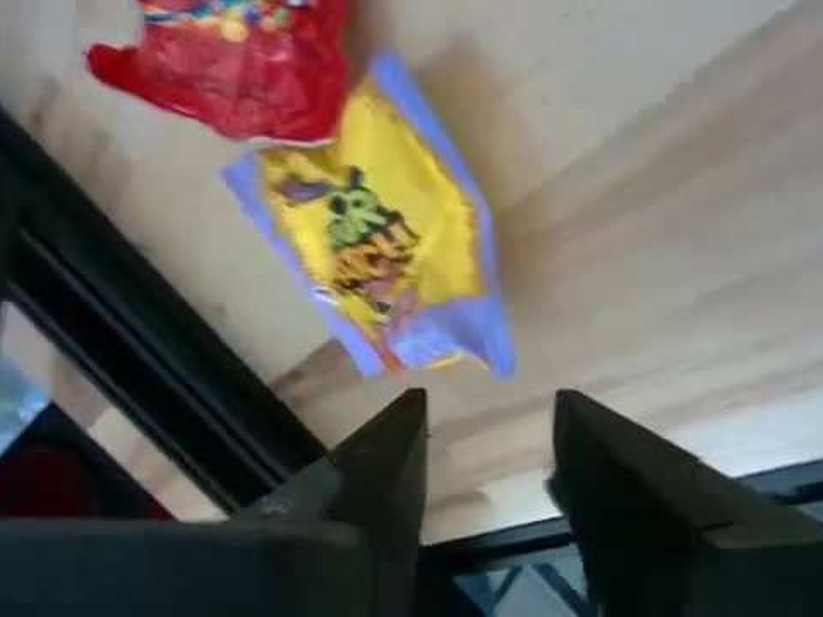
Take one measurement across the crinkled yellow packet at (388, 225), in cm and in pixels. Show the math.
True span ≈ 8.0 cm
Edge pixels: (330, 144), (493, 373)
Apparent span = √((493 - 330)² + (373 - 144)²) = 281 px
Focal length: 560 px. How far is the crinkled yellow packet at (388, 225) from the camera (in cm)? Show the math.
Depth = focal length × true span / apparent span = 560 × 8.0 / 281 = 15.9 cm
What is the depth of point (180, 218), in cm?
20.5
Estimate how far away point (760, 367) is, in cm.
13.3
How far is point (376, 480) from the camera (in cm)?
6.8
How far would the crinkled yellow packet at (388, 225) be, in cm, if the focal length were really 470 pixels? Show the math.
Depth = focal length × true span / apparent span = 470 × 8.0 / 281 = 13.4 cm
